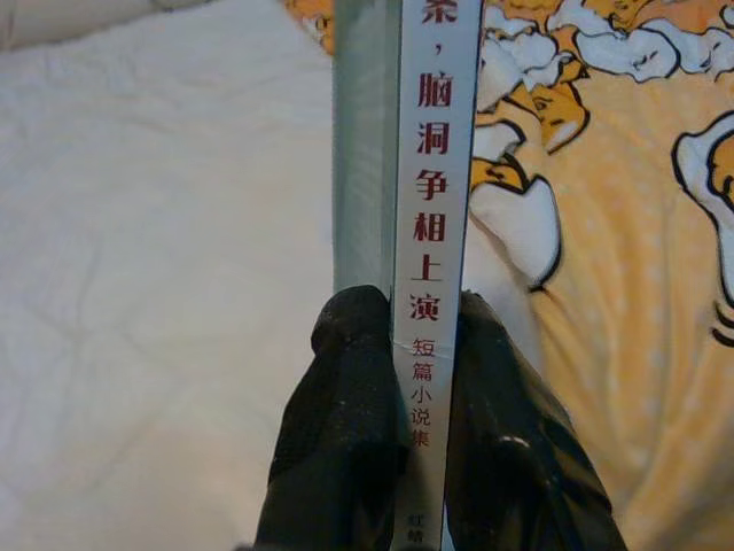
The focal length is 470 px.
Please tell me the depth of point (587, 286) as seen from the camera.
about 0.320 m
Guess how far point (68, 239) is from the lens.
about 0.466 m
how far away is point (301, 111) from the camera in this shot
about 0.592 m
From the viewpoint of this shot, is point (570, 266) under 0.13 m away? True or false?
false
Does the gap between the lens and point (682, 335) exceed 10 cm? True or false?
true
